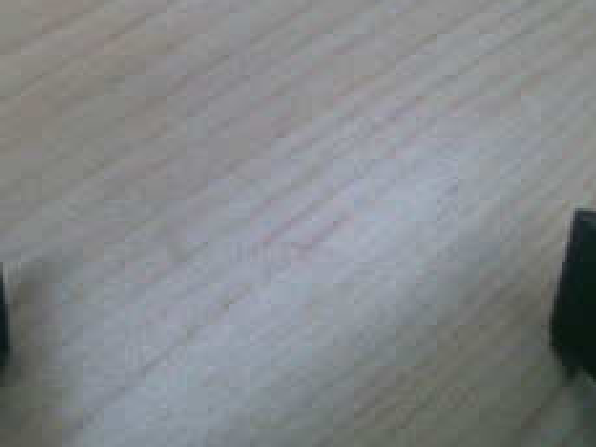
[request] Looking at this photo, what's the depth of point (149, 440)? Answer in a sentence.
[reply] The distance between the lens and point (149, 440) is 0.094 metres.
[request] Looking at this photo, what's the depth of point (274, 281)? Answer in a sentence.
[reply] The distance between the lens and point (274, 281) is 0.107 metres.
[request] Looking at this photo, what's the depth of point (467, 133)? Answer in a sentence.
[reply] The distance between the lens and point (467, 133) is 0.125 metres.
[request] Looking at this photo, what's the depth of point (422, 167)? Answer in a sentence.
[reply] The distance between the lens and point (422, 167) is 0.120 metres.
[request] Looking at this photo, what's the depth of point (42, 289)? Answer in a sentence.
[reply] The distance between the lens and point (42, 289) is 0.100 metres.
[request] Looking at this photo, what's the depth of point (456, 229)? Answer in a sentence.
[reply] The distance between the lens and point (456, 229) is 0.116 metres.
[request] If you stretched a string from point (42, 289) straight to point (422, 167), how long would it be? Answer in a sentence.
[reply] From point (42, 289) to point (422, 167) it is 0.079 metres.
[request] Point (212, 110) is less than 0.09 metres from camera, true? Answer yes or no.
[reply] no
